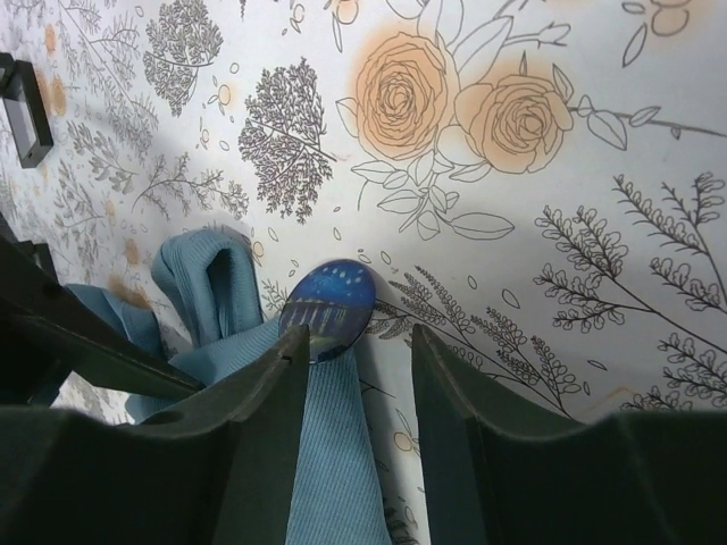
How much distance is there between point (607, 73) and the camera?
0.348ft

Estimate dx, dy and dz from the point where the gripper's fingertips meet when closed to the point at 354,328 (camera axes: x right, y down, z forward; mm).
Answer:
(-2, -1, 6)

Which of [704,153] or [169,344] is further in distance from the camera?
[169,344]

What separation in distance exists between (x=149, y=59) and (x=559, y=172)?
0.227m

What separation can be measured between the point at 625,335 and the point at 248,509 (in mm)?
100

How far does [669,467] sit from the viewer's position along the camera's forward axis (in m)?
0.031

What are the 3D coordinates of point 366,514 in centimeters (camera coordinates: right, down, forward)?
(0.1, 9.1, 17.0)

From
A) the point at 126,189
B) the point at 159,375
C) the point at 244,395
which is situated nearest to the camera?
the point at 244,395

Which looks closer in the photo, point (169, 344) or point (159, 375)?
point (159, 375)

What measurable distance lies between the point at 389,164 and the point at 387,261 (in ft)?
0.112

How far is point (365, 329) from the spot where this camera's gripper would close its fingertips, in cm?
1.0

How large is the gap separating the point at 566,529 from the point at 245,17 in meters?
0.205

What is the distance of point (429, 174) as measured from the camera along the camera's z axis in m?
0.143

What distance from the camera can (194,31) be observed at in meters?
0.209

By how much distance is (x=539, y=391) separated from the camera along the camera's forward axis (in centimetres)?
13.4

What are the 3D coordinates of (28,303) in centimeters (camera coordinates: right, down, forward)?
(-14.2, 1.1, 18.7)

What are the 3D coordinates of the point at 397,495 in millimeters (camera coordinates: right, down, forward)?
(14, 90, 184)

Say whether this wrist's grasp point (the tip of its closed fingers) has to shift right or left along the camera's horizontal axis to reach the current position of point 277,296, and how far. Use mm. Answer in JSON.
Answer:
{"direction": "left", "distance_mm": 39}

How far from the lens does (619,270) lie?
0.113m

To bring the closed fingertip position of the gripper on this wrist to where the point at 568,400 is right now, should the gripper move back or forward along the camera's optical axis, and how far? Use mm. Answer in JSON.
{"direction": "back", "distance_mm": 20}

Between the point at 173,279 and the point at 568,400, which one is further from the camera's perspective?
the point at 173,279

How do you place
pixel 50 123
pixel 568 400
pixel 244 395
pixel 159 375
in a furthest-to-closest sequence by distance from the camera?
1. pixel 50 123
2. pixel 159 375
3. pixel 568 400
4. pixel 244 395

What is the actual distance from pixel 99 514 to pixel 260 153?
176 millimetres

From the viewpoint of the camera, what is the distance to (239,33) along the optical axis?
188 mm

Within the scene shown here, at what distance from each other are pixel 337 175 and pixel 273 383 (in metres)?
0.097

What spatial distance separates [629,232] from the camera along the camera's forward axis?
0.110 metres

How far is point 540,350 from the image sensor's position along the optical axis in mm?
131
